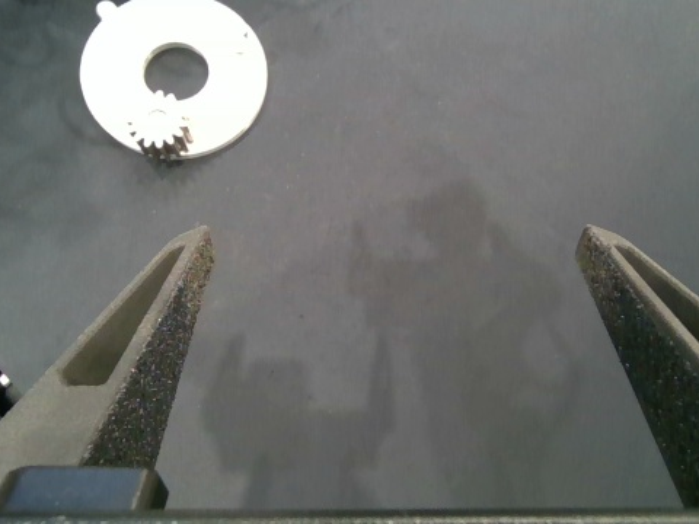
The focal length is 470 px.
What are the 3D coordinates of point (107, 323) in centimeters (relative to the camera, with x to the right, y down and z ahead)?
(-4.5, 1.2, 8.8)

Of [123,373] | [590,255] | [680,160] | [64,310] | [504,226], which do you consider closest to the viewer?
[123,373]

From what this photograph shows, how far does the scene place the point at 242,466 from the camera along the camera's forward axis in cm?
32.5

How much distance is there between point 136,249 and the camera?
0.342m

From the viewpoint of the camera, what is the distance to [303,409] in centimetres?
33.7

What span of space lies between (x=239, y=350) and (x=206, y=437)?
63mm

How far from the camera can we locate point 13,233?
33.4 centimetres

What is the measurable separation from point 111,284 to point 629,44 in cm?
48.7

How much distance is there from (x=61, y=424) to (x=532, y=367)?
349 millimetres

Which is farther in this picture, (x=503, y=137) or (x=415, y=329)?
(x=503, y=137)

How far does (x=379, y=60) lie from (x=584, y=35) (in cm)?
19.4

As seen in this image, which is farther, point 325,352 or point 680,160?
point 680,160

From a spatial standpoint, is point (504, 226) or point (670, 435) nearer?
point (670, 435)

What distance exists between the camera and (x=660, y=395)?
3.55 inches

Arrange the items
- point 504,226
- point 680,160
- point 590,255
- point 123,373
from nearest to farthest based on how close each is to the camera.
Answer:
1. point 123,373
2. point 590,255
3. point 504,226
4. point 680,160

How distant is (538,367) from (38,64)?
44.8 cm

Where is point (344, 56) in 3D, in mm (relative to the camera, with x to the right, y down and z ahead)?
(-4, -171, 391)

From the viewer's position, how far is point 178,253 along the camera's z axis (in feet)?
0.358

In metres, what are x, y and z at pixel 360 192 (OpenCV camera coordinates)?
(0.008, -0.054, 0.371)

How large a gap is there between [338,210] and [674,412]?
0.973ft

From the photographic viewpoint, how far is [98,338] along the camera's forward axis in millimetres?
86

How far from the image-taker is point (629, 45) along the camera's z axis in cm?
42.8

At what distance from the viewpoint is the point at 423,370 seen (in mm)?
352
